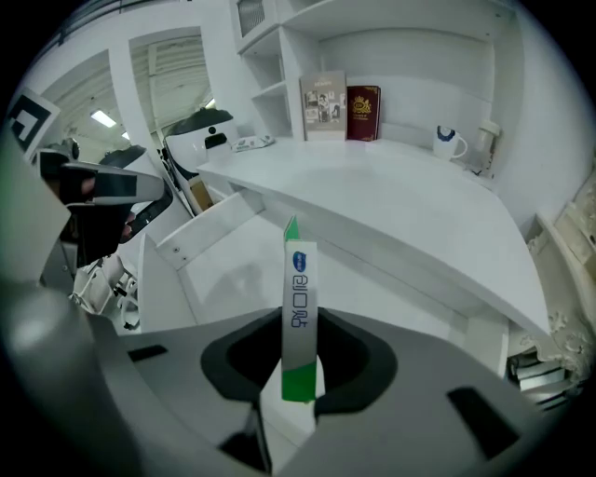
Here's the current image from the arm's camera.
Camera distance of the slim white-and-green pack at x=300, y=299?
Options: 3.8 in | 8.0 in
3.8 in
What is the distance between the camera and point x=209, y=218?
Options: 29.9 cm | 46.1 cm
29.9 cm
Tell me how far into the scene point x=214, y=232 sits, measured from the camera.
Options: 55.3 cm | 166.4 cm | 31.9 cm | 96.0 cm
31.9 cm
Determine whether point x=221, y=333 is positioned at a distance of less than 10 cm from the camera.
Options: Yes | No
Yes
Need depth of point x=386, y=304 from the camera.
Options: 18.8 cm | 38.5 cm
18.8 cm
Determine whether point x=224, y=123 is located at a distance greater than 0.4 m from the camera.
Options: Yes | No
Yes
